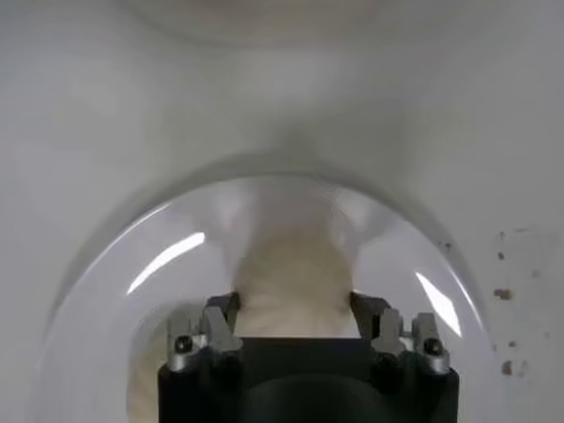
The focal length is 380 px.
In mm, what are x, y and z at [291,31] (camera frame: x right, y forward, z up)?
(7, 300, 144)

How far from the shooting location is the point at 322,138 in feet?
0.979

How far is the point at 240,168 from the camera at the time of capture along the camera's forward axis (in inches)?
11.46

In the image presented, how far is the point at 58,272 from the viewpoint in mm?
275

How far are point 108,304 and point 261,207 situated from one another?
12.6 cm

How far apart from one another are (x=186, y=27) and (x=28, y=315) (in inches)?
9.82

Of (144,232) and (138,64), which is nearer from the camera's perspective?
(144,232)

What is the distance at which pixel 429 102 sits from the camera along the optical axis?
308 mm

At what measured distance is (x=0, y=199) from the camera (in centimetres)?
27.6

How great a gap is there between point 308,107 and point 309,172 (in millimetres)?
52

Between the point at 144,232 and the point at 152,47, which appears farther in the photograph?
the point at 152,47

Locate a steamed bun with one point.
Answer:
(294,287)

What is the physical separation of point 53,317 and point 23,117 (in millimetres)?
152

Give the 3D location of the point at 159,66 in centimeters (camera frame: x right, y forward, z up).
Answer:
(-9.6, 29.2, 11.3)

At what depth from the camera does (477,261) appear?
0.993ft

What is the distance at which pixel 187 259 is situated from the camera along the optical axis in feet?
0.878

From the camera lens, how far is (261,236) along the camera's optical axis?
0.881 feet
